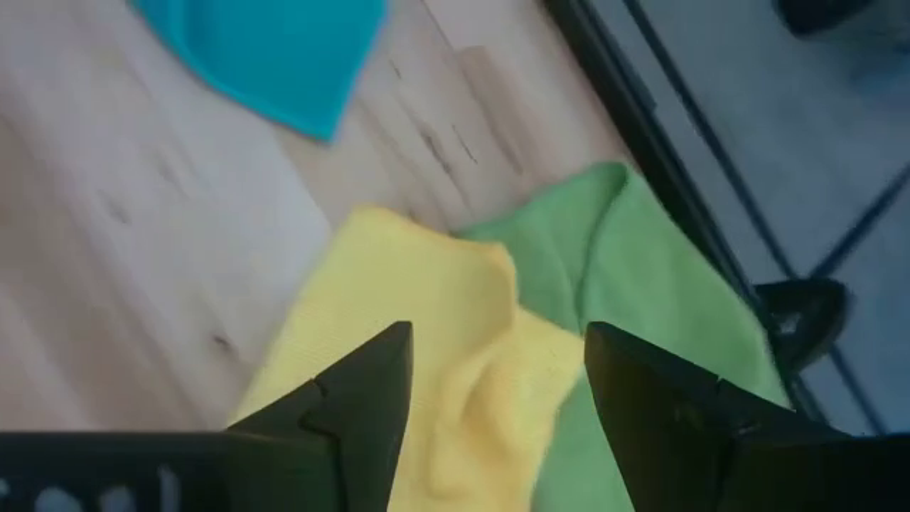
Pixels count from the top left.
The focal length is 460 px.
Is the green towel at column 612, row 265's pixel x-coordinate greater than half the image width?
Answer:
yes
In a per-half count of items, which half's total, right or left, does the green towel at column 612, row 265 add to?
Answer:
right
